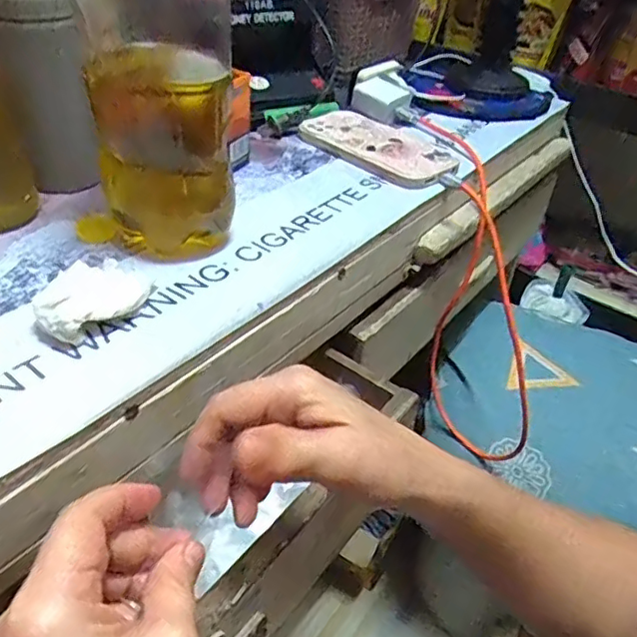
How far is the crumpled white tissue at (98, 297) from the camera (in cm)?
37.2
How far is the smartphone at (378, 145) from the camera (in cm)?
59.8
